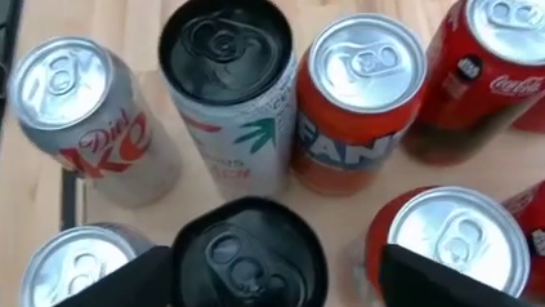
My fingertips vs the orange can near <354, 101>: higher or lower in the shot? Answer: Lower
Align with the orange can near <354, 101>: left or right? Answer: Right
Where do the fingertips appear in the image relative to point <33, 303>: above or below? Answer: Above
